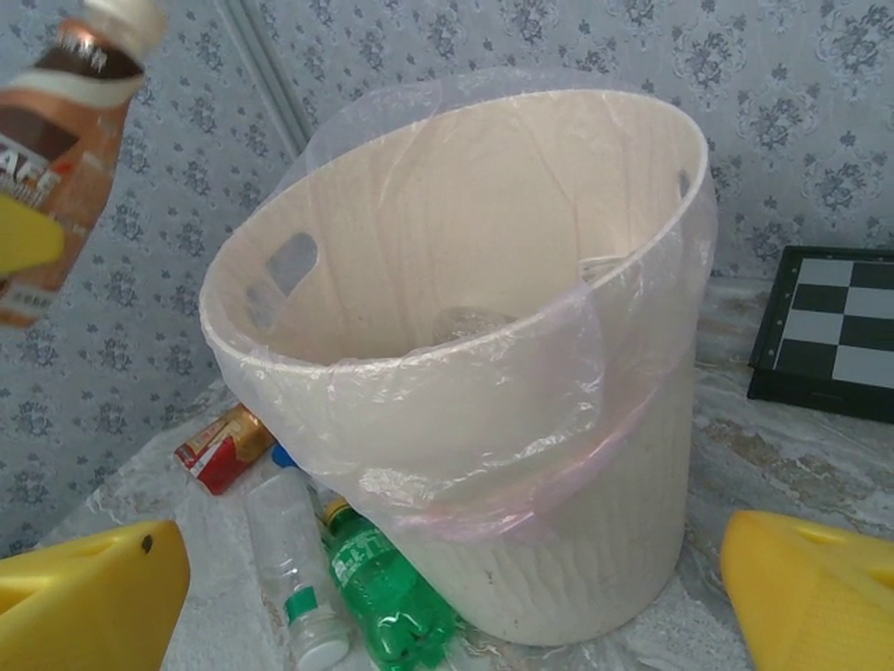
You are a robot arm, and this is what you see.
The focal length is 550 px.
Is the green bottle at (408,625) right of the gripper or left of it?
left
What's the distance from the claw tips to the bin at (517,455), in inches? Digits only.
4.5
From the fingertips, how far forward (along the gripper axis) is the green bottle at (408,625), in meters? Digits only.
0.179
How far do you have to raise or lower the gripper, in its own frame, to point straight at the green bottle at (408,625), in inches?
10.3 down
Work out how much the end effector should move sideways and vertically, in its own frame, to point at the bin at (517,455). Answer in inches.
1.0 right / 2.2 down
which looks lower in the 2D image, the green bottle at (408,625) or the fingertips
the green bottle at (408,625)
